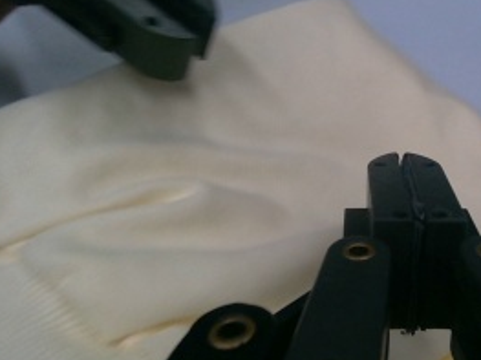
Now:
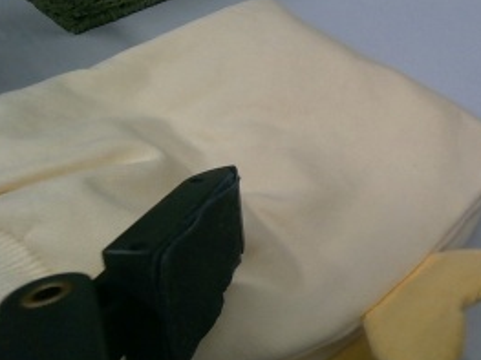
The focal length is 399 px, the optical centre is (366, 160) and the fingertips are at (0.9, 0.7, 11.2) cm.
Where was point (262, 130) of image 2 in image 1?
[323, 166]
